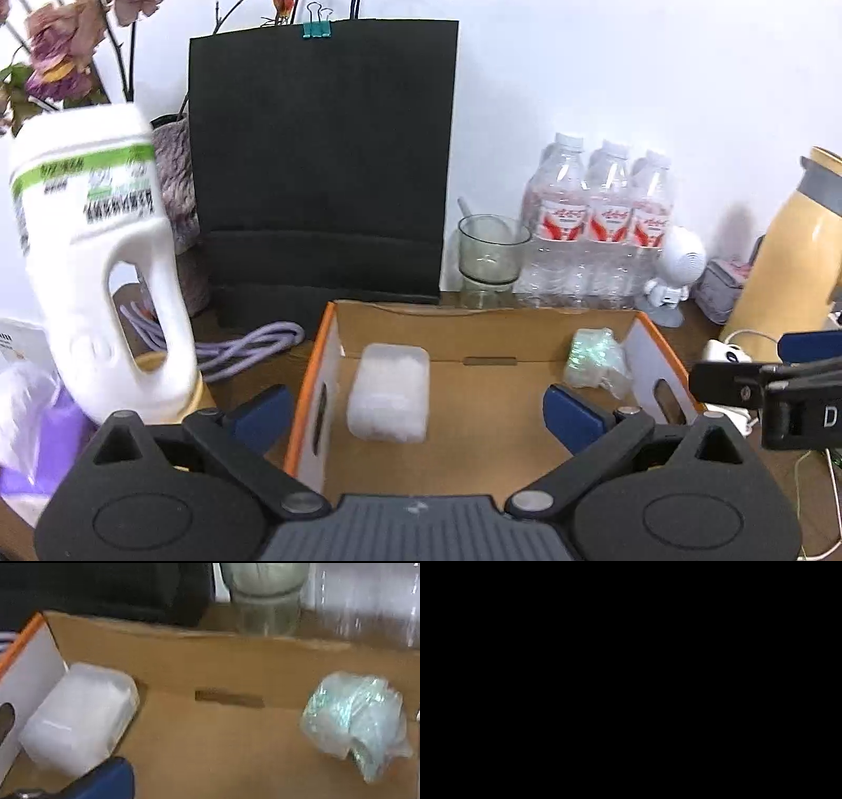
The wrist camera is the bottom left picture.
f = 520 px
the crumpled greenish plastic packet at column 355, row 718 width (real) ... 7.6 centimetres
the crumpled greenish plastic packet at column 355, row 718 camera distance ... 34.0 centimetres
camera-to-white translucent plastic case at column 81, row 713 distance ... 35.9 centimetres
